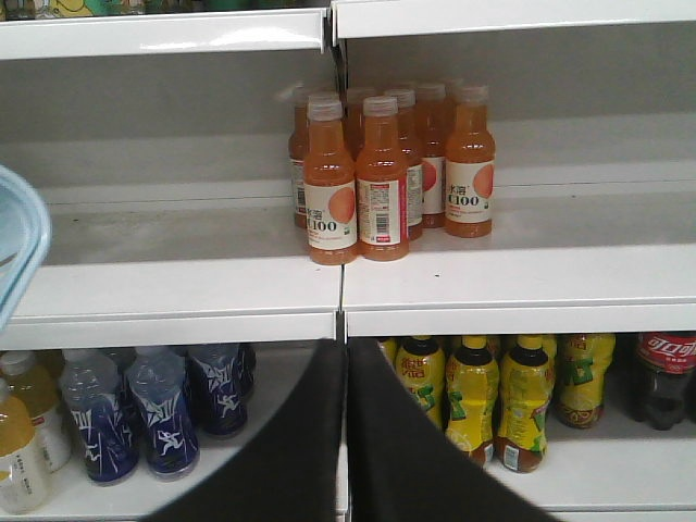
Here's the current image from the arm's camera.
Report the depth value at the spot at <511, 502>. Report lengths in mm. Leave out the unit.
63
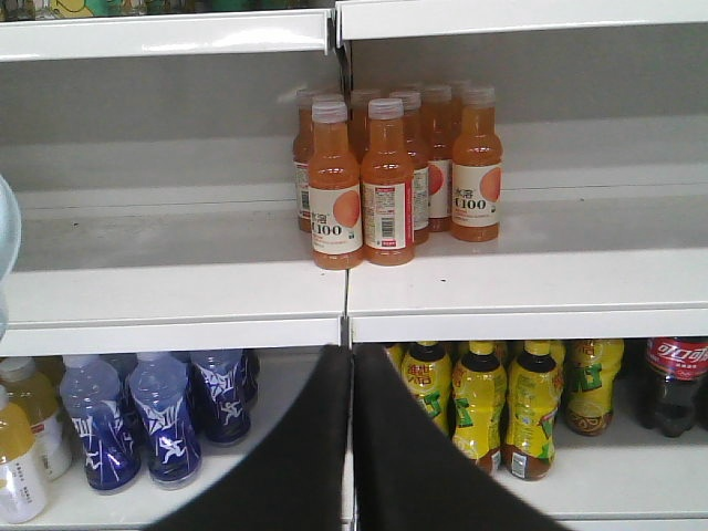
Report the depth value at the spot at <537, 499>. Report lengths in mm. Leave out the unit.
724
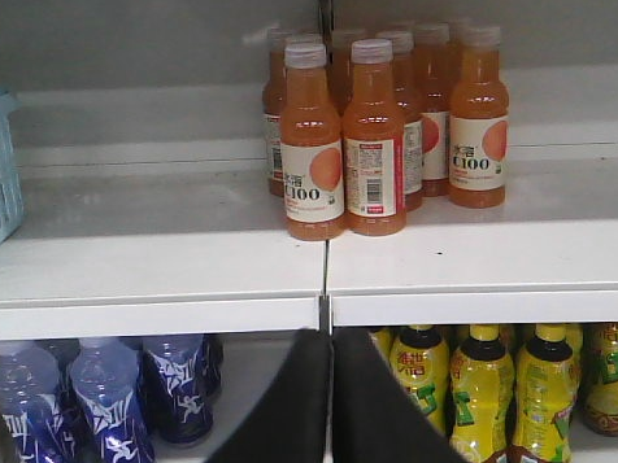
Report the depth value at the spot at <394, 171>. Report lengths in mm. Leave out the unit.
662
